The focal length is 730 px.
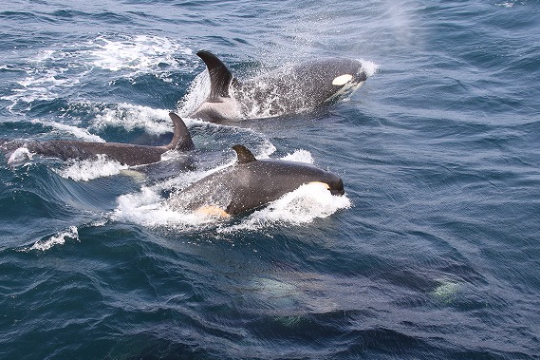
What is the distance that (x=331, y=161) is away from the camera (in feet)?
56.8

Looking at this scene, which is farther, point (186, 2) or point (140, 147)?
point (186, 2)

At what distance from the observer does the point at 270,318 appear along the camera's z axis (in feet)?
36.3

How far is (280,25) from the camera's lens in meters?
29.3

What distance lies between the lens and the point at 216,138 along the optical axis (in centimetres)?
1898

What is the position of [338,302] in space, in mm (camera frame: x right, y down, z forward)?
(1082, 1940, 11591)

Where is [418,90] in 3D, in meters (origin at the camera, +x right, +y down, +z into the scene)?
(4.44, -2.66, 22.13)

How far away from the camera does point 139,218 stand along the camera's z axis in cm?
1427

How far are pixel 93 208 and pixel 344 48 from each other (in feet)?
46.9

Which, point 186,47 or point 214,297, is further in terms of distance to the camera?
point 186,47

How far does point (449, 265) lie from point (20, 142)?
10.1 metres

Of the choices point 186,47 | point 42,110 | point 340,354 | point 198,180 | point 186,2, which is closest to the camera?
point 340,354

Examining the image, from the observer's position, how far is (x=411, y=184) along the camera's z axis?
643 inches

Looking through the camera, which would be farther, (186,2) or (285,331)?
(186,2)

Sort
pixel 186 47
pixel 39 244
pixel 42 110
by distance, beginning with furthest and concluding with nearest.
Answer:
pixel 186 47 > pixel 42 110 > pixel 39 244

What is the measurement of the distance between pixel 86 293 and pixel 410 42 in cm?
1853

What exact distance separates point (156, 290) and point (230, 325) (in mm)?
1662

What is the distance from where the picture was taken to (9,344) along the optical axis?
10.3 m

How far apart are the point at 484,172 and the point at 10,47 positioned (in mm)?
16577

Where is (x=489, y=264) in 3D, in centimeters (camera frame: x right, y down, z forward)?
(391, 151, 1316)

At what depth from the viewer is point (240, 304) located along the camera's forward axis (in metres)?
11.4

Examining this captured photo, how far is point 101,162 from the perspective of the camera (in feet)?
54.4

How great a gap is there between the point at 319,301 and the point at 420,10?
21156 millimetres
